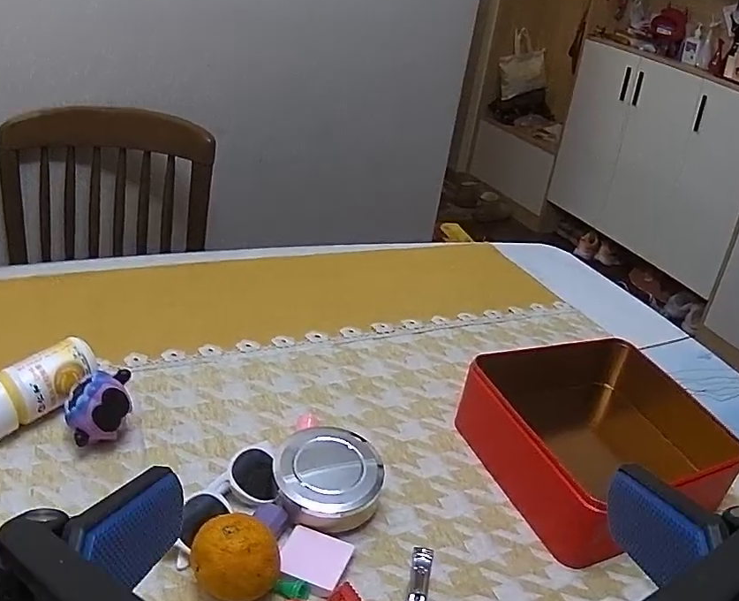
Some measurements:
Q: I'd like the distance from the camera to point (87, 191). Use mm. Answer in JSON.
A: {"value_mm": 1259}
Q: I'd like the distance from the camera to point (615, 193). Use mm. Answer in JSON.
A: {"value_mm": 2658}
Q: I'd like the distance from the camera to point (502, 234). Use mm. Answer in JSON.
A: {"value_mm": 3050}
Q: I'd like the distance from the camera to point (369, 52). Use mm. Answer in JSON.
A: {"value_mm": 1443}
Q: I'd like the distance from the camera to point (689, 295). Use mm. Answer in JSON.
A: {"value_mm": 2419}
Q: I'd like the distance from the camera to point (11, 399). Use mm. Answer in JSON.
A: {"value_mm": 436}
